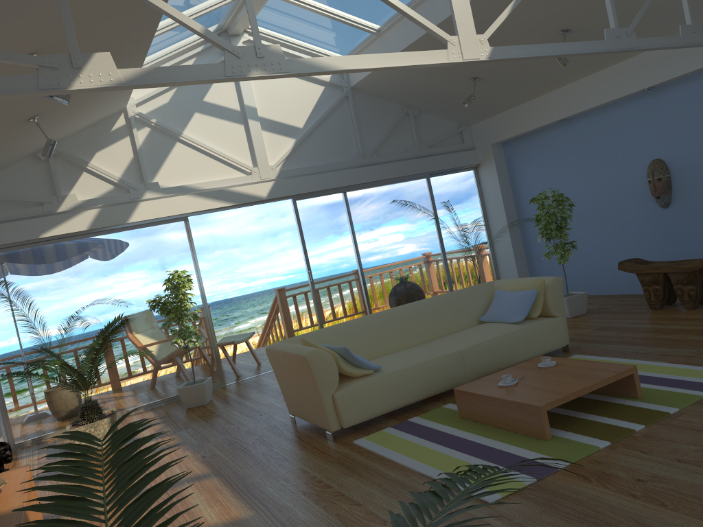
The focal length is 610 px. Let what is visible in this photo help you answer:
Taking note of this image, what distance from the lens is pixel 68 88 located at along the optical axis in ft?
8.95

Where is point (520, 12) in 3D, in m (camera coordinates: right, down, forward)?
(1.59, -2.36, 5.74)

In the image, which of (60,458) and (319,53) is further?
(319,53)

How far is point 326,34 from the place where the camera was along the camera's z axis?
7230 mm

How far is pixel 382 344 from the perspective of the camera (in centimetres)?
503

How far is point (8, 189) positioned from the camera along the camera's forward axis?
6116 mm

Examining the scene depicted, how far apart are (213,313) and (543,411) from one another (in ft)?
36.1

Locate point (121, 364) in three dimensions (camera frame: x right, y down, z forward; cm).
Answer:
(-246, 108, 651)

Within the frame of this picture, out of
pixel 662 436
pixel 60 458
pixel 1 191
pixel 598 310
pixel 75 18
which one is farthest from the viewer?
pixel 598 310

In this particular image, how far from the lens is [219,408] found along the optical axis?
5.86 metres

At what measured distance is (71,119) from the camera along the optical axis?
5.79 metres

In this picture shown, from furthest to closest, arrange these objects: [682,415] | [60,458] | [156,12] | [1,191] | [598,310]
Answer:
1. [598,310]
2. [1,191]
3. [60,458]
4. [156,12]
5. [682,415]

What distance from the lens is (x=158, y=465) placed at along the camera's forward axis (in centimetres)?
446

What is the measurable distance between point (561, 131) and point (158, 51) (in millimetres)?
4836

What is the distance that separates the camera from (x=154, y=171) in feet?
22.2

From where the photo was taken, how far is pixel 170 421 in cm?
576

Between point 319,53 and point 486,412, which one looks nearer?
point 486,412

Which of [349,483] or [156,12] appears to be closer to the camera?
[349,483]

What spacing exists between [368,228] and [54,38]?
469cm

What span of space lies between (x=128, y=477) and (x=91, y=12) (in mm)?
3514

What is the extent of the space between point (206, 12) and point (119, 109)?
4.68 feet

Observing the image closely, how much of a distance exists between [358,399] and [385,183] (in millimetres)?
4346

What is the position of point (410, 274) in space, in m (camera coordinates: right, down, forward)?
(0.79, 0.15, 8.14)
